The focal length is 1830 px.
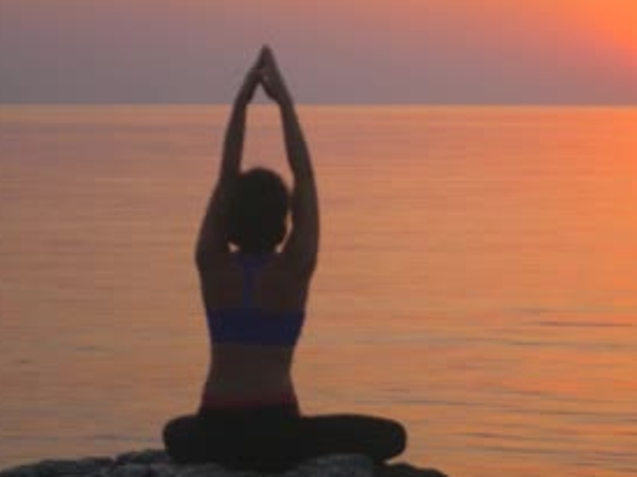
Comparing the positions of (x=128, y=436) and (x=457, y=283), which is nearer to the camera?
(x=128, y=436)

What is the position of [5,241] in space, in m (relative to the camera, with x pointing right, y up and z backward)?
(-7.53, -0.08, -45.03)

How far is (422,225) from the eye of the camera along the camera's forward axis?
5000 centimetres

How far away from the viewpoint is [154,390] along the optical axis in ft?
74.4

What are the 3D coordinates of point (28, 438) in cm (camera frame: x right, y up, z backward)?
(-313, -218, -2025)

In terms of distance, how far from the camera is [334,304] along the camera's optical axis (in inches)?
1237

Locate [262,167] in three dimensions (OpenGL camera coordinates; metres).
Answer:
(-0.27, 0.34, -8.93)

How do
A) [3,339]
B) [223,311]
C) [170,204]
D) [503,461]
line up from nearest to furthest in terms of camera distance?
[223,311], [503,461], [3,339], [170,204]

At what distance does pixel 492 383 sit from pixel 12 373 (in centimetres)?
636

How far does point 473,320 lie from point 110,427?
9771mm

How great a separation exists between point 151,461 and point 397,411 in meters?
11.5

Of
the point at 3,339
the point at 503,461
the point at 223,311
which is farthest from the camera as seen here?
the point at 3,339

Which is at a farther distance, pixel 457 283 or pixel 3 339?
pixel 457 283

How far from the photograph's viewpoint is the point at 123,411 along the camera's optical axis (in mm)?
21415

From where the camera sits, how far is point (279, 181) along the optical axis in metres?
9.04

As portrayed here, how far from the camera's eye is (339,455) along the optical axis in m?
9.19

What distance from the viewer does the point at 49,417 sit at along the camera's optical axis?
2121 centimetres

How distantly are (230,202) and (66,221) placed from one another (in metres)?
43.2

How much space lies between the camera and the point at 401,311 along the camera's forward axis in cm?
3044

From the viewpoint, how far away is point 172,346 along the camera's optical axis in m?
26.2

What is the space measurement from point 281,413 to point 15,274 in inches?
1125

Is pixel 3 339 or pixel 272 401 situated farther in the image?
pixel 3 339

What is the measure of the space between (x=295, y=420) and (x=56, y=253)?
109 ft
